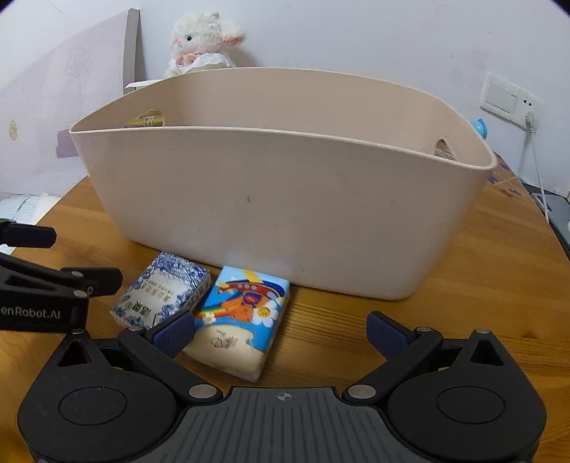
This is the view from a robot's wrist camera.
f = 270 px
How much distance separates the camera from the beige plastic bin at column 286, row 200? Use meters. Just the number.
0.128
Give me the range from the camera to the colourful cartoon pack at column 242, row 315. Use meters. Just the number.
0.150
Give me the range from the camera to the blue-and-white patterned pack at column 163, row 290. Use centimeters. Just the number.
16.1
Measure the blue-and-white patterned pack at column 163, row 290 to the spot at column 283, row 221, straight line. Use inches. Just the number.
3.6
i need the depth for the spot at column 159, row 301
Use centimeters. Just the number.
15.5
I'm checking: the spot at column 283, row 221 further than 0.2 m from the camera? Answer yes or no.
No.
